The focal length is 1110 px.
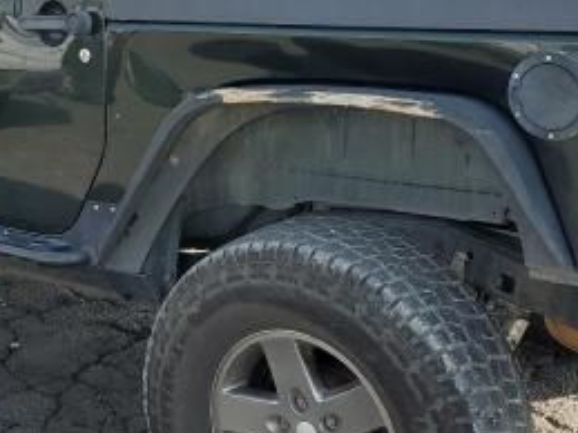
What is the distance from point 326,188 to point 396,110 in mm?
333

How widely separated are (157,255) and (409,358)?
2.91ft

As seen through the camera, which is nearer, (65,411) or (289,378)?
(289,378)

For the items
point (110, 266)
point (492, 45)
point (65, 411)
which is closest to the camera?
point (492, 45)

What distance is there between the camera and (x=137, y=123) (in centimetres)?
285

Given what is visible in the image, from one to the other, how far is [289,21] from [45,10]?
2.65 ft

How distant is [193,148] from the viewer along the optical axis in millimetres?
2717

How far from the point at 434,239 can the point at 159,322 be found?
0.67m

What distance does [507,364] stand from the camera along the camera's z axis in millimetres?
2365

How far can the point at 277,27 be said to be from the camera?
2552 millimetres

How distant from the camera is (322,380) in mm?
2516

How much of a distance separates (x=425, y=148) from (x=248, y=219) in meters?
0.66

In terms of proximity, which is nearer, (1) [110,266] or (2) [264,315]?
(2) [264,315]

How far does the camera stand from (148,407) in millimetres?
2687

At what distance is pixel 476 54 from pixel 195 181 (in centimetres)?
84

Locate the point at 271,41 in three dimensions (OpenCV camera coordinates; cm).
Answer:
(-4, -41, 257)

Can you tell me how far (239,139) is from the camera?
2704mm

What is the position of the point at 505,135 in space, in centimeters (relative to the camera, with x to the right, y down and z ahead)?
(44, -17, 226)

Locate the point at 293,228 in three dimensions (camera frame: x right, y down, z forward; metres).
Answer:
(0.01, 0.03, 2.52)

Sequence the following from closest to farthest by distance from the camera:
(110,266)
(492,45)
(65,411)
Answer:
1. (492,45)
2. (110,266)
3. (65,411)

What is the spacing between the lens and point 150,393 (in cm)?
267

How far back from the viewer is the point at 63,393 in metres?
3.64
